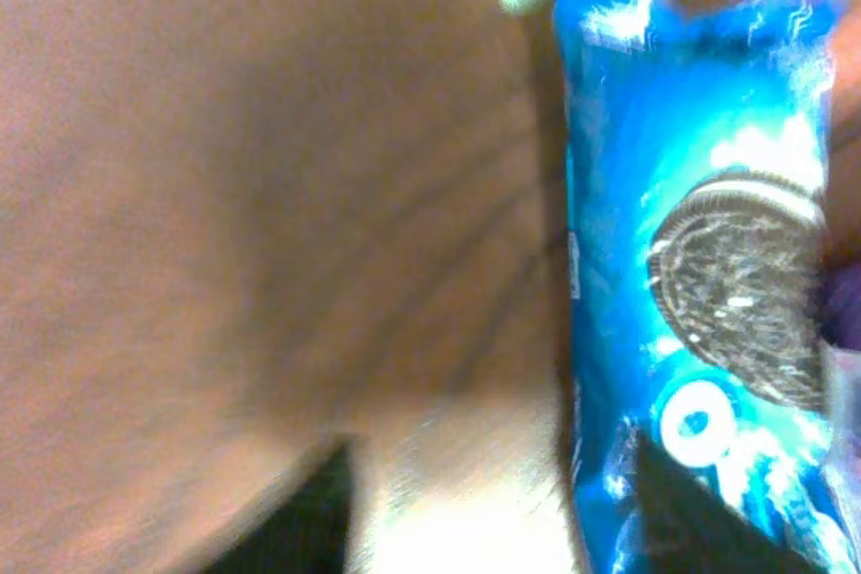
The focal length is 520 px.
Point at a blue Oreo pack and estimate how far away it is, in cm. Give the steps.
Location: (699, 90)
Edge pixels: (571, 290), (816, 283)
Apparent size = sqrt((816 - 571)^2 + (290 - 283)^2) = 245 px
True size ≈ 5.5 cm
Distance = focal length * true size / apparent size = 520 * 5.5 / 245 = 11.7 cm
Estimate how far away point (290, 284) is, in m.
0.124
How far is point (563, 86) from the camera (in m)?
0.130
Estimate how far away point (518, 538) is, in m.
0.129
